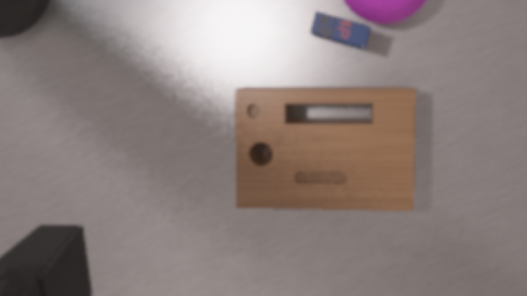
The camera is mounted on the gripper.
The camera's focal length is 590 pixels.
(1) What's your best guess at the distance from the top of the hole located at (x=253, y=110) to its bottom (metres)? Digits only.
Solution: 0.007
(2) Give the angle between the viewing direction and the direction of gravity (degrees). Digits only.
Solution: 11
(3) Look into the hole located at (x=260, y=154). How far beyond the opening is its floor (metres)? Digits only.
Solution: 0.028
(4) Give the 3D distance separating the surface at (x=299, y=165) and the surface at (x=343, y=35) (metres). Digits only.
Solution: 0.093
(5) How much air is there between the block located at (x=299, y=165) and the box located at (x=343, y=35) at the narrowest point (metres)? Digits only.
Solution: 0.027
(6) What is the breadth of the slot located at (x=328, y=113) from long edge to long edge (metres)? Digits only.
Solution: 0.014
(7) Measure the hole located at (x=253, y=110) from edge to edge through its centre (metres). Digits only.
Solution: 0.010
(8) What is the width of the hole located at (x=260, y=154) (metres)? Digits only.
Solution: 0.017
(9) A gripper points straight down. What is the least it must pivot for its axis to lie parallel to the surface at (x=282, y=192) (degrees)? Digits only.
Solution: 90
